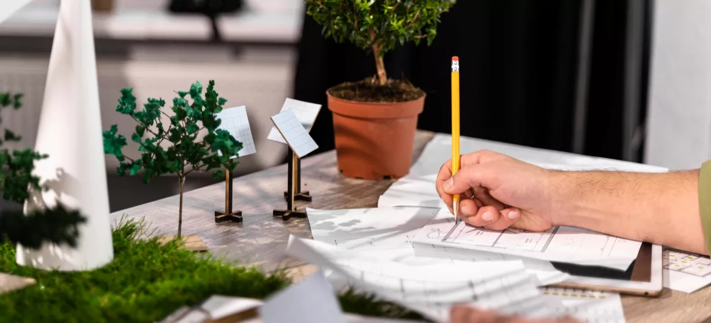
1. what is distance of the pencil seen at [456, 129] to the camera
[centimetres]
Approx. 131.2 centimetres.
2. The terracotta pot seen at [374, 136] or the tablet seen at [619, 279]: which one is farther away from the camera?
The terracotta pot.
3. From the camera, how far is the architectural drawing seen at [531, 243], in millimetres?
Approx. 1249 millimetres.
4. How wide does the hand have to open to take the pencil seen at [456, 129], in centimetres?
Approx. 0.8 centimetres.
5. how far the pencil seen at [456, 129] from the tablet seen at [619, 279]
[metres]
Approx. 0.277 metres.
